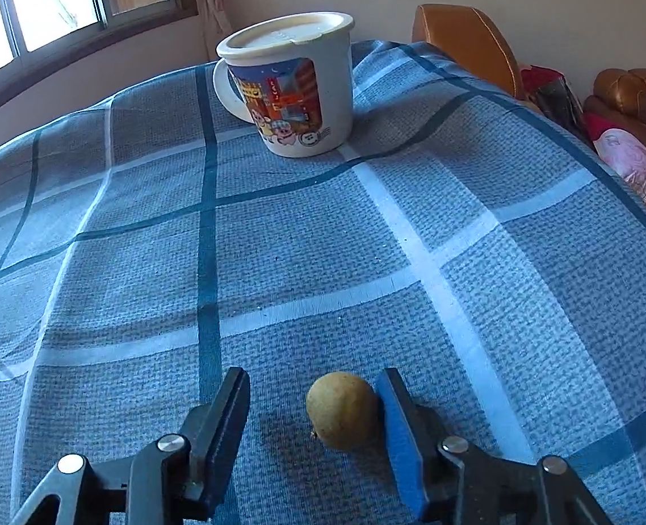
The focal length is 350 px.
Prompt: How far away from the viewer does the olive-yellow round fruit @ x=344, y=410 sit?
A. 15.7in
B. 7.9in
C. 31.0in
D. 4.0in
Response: D

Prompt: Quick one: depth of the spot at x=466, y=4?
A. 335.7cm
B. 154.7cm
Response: B

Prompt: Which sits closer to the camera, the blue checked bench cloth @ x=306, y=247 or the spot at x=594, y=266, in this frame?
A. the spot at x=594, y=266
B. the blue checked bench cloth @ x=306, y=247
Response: A

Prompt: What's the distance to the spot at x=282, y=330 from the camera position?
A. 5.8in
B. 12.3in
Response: A

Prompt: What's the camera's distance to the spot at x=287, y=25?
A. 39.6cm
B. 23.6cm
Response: B

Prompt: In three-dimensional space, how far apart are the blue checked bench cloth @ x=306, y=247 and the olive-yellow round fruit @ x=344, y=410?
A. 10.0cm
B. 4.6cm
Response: A

